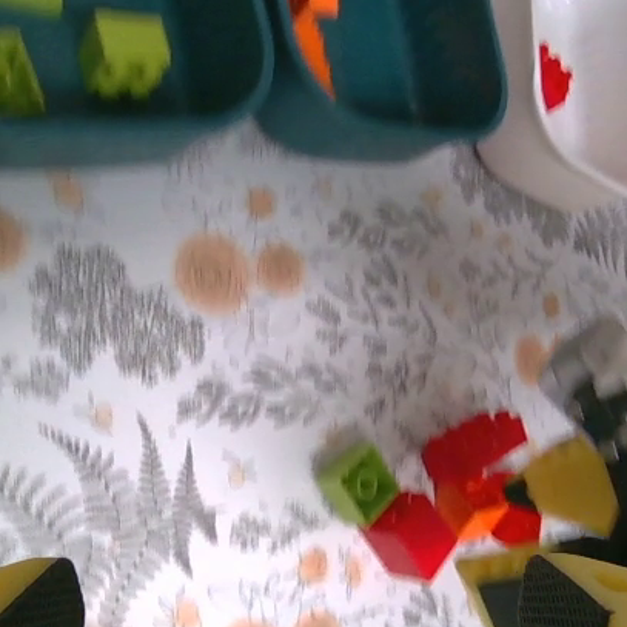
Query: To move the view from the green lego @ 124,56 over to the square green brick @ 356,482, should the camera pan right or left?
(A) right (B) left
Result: A
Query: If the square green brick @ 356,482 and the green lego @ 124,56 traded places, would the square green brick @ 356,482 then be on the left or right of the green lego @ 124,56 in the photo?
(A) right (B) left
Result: B
